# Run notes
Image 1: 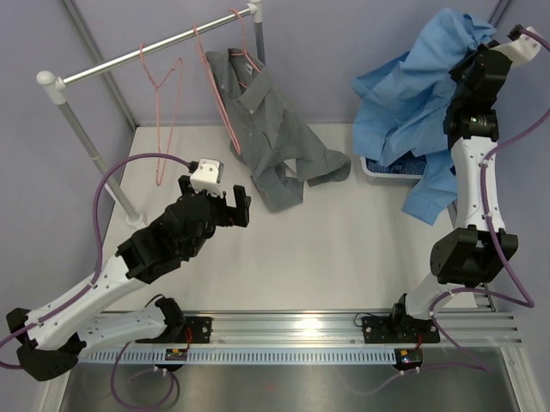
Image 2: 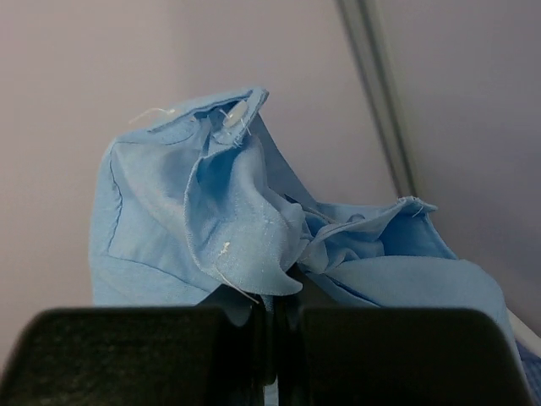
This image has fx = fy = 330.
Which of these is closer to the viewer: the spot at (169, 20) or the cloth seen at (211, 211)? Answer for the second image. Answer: the cloth seen at (211, 211)
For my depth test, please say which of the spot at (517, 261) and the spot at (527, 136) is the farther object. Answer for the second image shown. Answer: The spot at (517, 261) sits farther back.
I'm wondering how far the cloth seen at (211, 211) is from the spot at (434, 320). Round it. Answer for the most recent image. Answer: I'd say 9cm.
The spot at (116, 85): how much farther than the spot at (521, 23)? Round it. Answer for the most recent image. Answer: 10cm.
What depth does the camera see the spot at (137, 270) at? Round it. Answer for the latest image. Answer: 14cm or so.
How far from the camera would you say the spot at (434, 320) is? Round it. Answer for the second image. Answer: 3cm from the camera.
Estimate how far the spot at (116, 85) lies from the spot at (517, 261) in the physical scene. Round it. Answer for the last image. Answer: I get 47cm.
